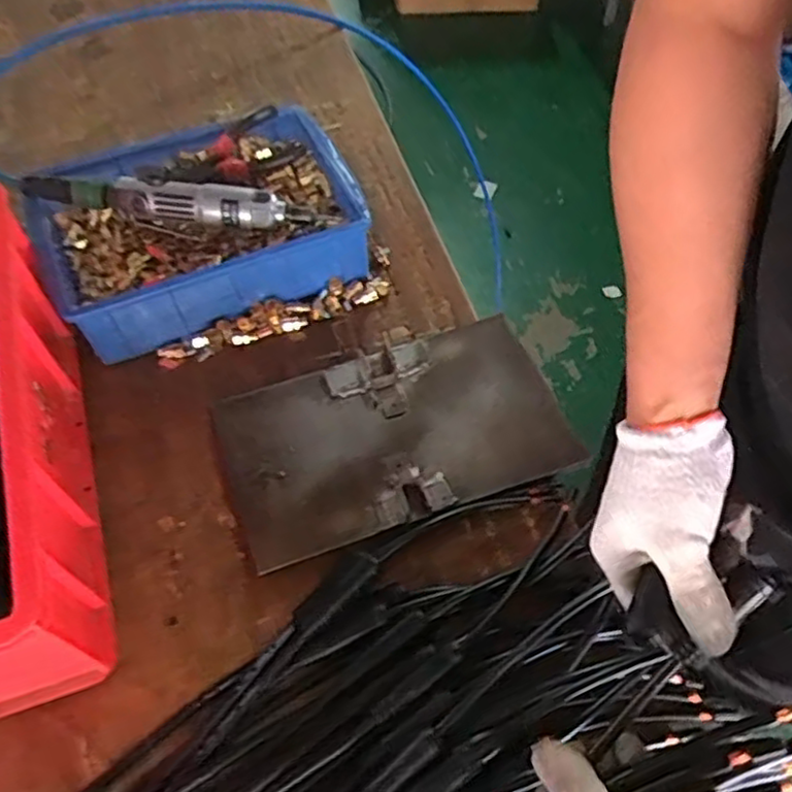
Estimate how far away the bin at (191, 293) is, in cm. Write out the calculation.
Endpoints: (42, 277), (354, 173)
Real size ≈ 32.7 cm
Size in pixels = sqrt((354 - 42)^2 + (277 - 173)^2) = 329 px
Focal length ≈ 700 px
Distance from the camera = focal length * real size / size in pixels = 700 * 32.7 / 329 = 69.6 cm
